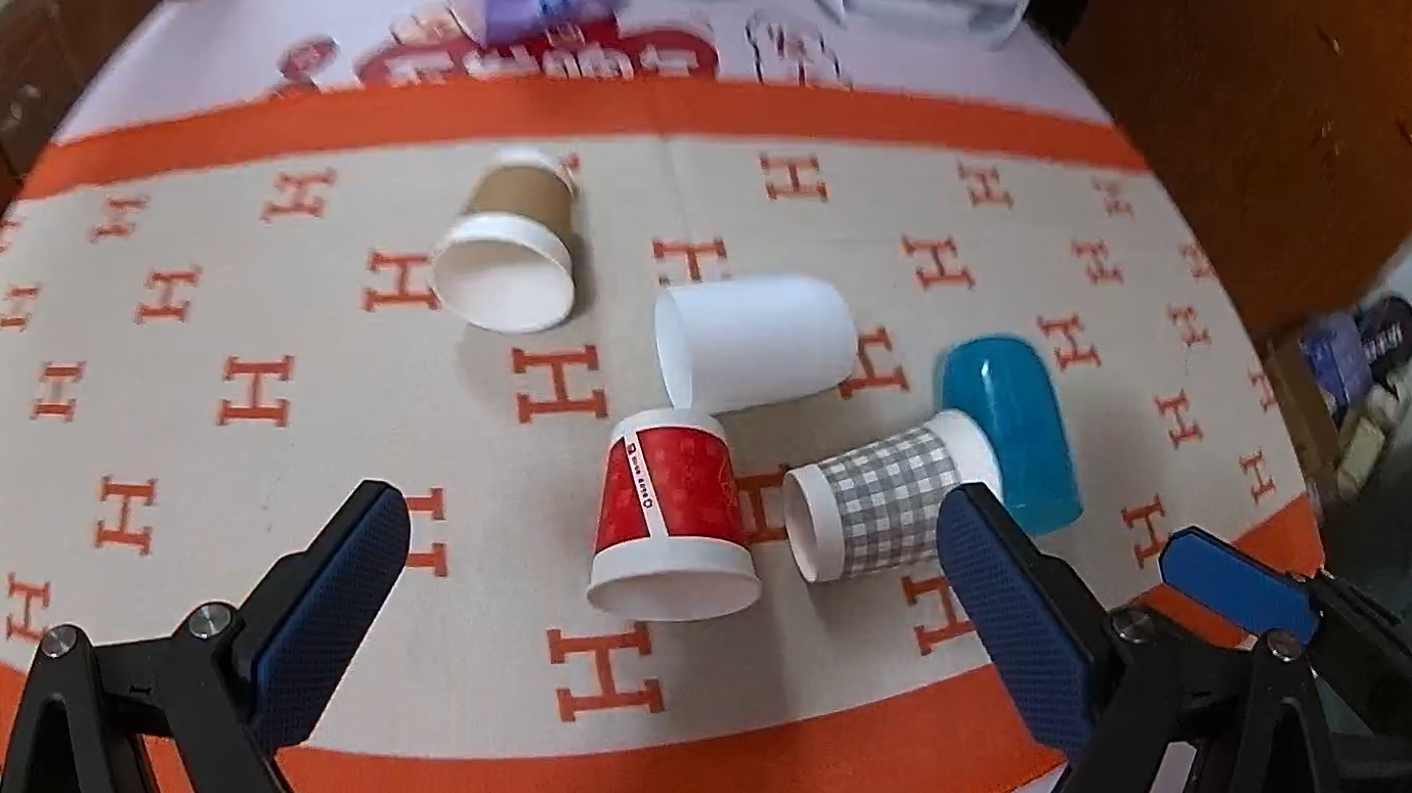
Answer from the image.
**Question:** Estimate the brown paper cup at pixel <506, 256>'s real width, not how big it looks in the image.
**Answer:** approx. 2.5 inches

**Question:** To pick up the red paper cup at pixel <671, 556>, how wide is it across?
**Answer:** approx. 2.2 inches

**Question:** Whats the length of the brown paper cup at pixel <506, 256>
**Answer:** approx. 4.1 inches

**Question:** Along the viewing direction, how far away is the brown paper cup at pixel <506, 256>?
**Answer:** approx. 12.1 inches

